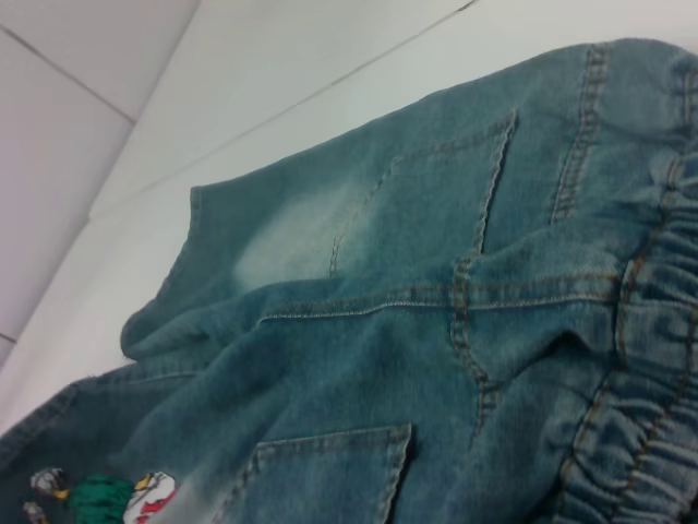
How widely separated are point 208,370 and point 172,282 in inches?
8.78

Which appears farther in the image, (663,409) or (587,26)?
(587,26)

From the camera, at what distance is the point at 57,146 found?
3.233 feet

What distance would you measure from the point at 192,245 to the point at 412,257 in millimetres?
305

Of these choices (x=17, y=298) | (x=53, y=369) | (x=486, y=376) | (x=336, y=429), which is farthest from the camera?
(x=17, y=298)

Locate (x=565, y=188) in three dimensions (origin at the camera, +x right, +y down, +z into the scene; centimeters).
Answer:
(9.3, -3.4, 29.5)

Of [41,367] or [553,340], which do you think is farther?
[41,367]

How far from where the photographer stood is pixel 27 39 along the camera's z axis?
0.974m

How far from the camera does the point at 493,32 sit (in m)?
0.436

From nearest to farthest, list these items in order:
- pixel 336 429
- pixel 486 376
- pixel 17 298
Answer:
pixel 486 376 → pixel 336 429 → pixel 17 298

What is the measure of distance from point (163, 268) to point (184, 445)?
265mm

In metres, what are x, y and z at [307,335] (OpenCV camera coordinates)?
(-0.025, 0.037, 0.346)

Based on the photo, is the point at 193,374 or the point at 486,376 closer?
the point at 486,376

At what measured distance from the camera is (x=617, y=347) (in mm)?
224

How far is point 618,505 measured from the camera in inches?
8.17

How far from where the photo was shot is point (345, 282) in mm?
336

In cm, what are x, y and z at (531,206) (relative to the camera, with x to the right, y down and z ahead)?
(8.1, -2.7, 30.4)

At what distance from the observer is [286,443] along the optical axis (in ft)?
1.140

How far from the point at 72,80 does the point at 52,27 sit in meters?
0.080

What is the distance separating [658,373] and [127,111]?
3.307 ft

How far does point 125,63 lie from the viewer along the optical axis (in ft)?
3.522

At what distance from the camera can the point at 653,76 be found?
28.7 centimetres

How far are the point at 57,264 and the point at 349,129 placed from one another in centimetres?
63.1
